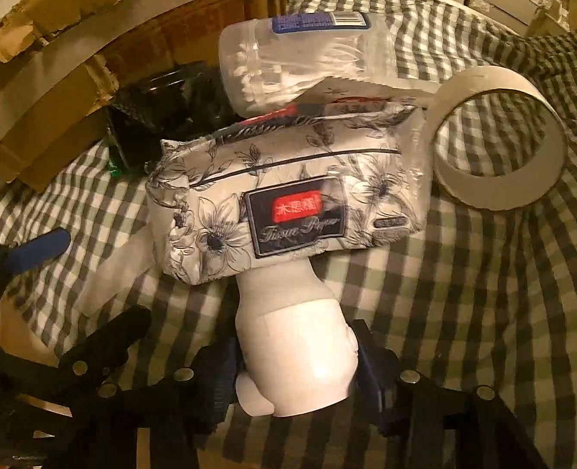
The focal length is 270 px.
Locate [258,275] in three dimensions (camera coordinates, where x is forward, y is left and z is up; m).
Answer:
(0.101, 0.012, -0.016)

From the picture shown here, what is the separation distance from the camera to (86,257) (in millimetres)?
140

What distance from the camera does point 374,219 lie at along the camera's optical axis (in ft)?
0.339

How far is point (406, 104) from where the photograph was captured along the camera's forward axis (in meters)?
0.091

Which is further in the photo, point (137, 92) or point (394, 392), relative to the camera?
point (137, 92)

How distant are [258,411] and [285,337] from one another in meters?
0.030

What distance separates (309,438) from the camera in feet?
0.305

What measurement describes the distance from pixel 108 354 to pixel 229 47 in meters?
0.155

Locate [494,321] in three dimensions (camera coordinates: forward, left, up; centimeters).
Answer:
(10.8, -11.3, -4.5)

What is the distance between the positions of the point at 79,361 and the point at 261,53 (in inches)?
6.21

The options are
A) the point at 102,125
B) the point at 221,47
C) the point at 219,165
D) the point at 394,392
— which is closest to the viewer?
the point at 394,392

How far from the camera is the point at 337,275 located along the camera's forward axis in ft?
0.406

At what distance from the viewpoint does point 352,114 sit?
9.2cm

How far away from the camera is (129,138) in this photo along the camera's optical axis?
4.82 inches

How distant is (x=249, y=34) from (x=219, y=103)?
43mm

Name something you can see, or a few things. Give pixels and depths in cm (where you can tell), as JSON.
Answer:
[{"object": "white plastic bottle", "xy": [298, 346], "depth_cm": 7.9}, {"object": "wide white cardboard tape ring", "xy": [501, 138]}, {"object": "blue label", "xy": [304, 22]}]

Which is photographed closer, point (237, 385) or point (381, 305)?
point (237, 385)

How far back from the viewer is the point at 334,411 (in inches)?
3.89
